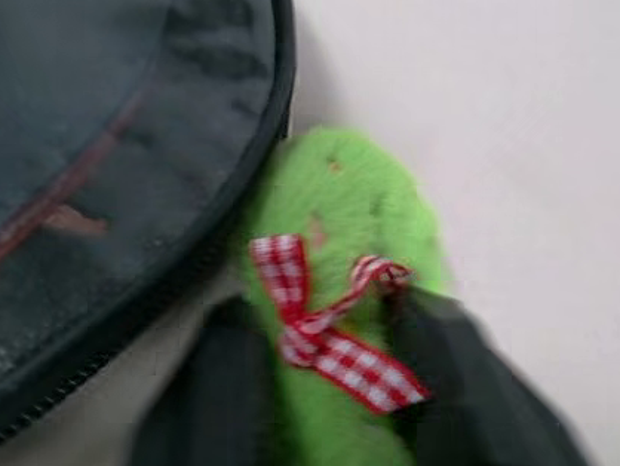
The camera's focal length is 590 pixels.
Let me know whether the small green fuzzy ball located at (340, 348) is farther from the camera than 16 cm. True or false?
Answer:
False.
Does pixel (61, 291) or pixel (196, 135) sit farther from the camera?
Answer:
Pixel (196, 135).
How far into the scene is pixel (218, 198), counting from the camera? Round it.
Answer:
10 cm.
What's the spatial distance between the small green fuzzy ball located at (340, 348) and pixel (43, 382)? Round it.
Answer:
4 cm.
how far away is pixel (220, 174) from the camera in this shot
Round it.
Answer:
10 cm.
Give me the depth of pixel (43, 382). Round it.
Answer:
7 cm.
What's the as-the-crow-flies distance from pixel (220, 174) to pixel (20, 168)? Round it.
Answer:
3 cm.
